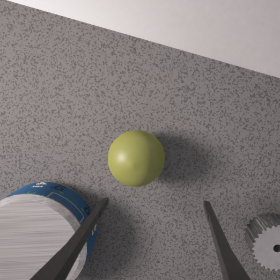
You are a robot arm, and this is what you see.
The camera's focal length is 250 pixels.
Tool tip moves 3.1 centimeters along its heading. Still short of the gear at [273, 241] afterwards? no
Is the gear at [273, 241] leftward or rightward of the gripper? right
